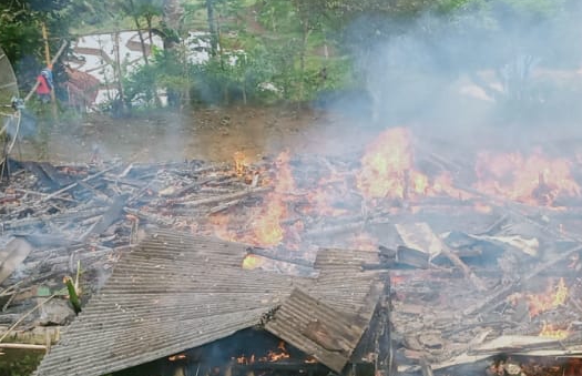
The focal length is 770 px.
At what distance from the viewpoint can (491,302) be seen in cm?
1083

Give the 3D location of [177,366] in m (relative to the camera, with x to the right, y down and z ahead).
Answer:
(-0.96, 1.56, 7.30)

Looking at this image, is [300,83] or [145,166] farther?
[300,83]

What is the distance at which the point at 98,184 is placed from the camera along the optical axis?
57.4 feet

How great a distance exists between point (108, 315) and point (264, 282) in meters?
1.55

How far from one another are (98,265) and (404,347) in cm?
602

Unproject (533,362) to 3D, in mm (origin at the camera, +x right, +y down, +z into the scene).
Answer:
(2926, 2091, 9165)

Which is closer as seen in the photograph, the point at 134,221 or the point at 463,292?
the point at 463,292

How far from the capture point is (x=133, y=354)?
23.8 feet

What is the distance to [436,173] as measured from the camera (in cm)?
1584

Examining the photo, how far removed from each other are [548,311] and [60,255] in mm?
8368

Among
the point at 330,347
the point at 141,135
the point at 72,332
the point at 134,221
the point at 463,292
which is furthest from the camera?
the point at 141,135

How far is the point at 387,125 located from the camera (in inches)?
806

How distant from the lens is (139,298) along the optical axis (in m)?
8.39

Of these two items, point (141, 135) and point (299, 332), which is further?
point (141, 135)

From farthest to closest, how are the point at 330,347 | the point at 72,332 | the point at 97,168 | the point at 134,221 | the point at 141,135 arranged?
1. the point at 141,135
2. the point at 97,168
3. the point at 134,221
4. the point at 72,332
5. the point at 330,347

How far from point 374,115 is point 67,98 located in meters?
9.53

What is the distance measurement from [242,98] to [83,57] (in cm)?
591

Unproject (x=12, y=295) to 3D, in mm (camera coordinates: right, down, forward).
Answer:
(-4196, 1591, 12970)

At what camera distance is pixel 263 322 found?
667cm

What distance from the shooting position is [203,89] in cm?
2368

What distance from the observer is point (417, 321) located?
10655 millimetres

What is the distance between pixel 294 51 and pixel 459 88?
213 inches
